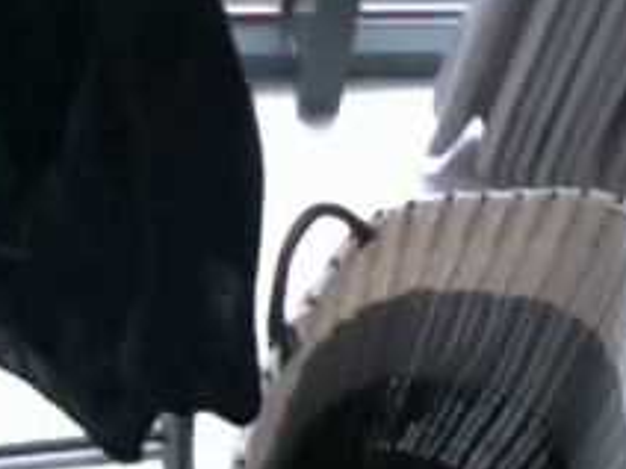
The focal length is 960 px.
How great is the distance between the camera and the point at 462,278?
0.95 meters

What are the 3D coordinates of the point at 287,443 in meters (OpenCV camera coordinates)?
(-0.026, 0.209, 0.954)

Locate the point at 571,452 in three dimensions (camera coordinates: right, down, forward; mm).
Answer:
(270, 229, 1025)

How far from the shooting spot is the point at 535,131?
1420mm

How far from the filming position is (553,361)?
1.02 meters

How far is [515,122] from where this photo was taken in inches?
55.90

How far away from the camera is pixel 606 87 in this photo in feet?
4.34

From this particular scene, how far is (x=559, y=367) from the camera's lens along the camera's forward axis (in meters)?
1.02

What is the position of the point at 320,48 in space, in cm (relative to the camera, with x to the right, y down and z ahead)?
(1.1, -28.9, 148.8)

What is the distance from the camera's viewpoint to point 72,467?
1.17 metres

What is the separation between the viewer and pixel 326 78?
154.1 centimetres

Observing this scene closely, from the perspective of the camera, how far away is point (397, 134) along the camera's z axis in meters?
1.59
